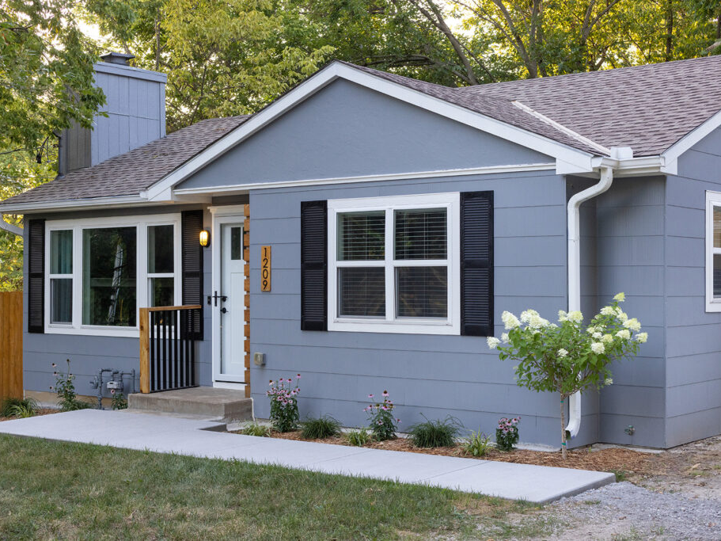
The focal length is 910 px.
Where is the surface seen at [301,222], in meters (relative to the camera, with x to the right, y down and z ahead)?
(-0.59, -0.48, 9.14)

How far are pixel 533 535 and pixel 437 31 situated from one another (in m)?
20.5

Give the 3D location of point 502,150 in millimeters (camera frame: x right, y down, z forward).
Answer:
(1236, -1043, 7979)

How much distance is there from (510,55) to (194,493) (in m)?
21.1

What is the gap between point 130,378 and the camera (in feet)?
37.0

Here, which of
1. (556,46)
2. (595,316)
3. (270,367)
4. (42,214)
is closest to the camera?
(595,316)

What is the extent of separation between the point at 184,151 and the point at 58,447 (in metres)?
5.68

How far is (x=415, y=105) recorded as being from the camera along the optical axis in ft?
27.8

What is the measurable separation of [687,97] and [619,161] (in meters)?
1.94

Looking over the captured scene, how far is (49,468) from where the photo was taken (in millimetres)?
6968

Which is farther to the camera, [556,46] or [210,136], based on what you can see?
[556,46]

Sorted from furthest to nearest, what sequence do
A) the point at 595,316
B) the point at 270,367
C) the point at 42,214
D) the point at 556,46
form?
the point at 556,46
the point at 42,214
the point at 270,367
the point at 595,316

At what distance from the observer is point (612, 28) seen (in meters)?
24.1

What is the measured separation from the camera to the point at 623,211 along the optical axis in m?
8.01

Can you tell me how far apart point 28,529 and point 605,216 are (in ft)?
17.6

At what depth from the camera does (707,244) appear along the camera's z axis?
8.38 meters

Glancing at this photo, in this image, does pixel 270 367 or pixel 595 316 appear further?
pixel 270 367

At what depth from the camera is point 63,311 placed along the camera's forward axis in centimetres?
1202

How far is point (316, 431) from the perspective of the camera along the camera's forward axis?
8.54m

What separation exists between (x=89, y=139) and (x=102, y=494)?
27.8ft

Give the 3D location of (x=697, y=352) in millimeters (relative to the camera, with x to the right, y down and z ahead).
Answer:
(3019, 730, 8216)

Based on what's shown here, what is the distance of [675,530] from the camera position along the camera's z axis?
518 centimetres

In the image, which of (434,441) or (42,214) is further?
(42,214)
